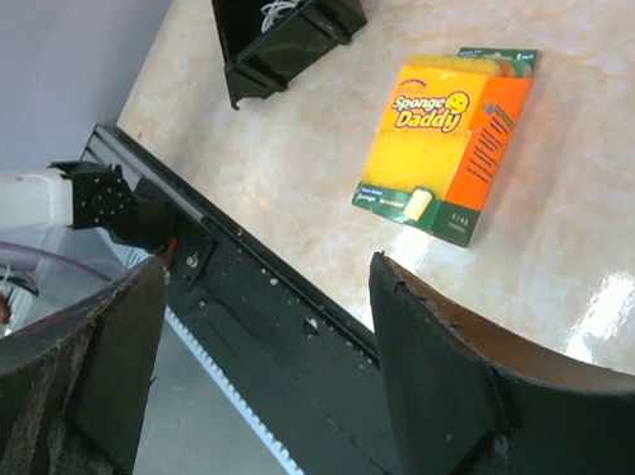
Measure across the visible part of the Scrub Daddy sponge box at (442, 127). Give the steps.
Physical size ≈ 9.3 cm
Edge pixels: (386, 106), (504, 151)
Size in the image = sqrt((504 - 386)^2 + (151 - 106)^2) = 126 px
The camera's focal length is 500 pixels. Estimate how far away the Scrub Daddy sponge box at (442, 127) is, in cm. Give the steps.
Distance from the camera = focal length * physical size / size in the image = 500 * 9.3 / 126 = 36.9 cm
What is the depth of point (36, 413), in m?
0.07
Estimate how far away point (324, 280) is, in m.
0.46
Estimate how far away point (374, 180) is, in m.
0.37
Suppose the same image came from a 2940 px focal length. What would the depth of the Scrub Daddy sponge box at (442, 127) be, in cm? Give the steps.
Distance from the camera = focal length * physical size / size in the image = 2940 * 9.3 / 126 = 217.0 cm
